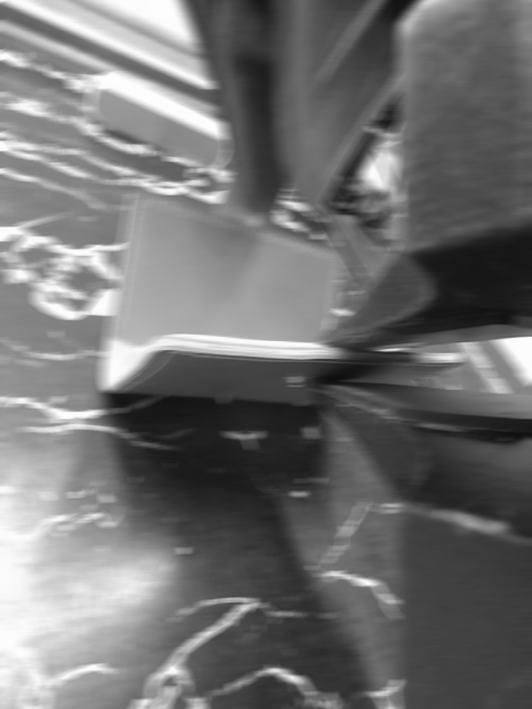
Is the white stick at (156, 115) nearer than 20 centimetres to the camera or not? No
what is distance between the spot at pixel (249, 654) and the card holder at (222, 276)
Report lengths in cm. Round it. 14
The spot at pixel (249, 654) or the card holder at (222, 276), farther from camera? card holder at (222, 276)
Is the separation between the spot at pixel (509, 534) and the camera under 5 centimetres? Yes
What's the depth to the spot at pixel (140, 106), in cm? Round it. 32
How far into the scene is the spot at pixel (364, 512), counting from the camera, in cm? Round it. 18
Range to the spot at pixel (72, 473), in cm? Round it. 14
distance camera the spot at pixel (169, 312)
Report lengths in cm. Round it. 18
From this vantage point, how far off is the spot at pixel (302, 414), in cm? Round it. 20
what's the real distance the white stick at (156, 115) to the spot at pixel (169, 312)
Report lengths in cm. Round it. 23
